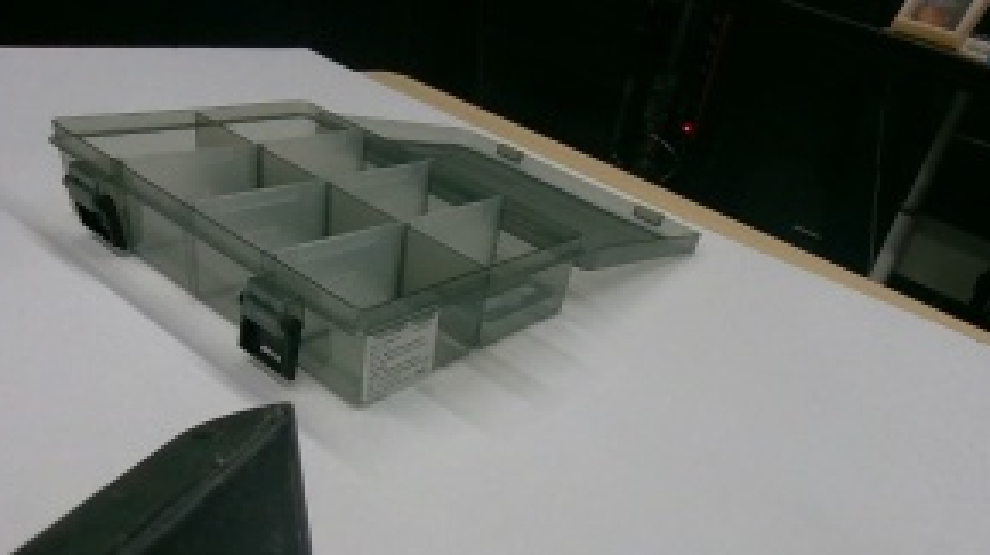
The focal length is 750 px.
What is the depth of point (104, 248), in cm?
31.2
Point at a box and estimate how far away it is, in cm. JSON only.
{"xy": [375, 238], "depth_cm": 29.3}
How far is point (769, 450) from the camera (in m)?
0.298
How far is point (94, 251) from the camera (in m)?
0.309
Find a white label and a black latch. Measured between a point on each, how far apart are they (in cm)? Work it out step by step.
White label: pixel (402, 344), depth ≈ 26.2 cm
Black latch: pixel (272, 313), depth ≈ 25.2 cm
Offset in the image plane ≈ 4.3 cm
Depth offset = 26.2 − 25.2 = 1.0 cm
Total distance = √(offset in the image plane² + depth offset²) = √(4.3² + 1.0²) = 4.4 cm
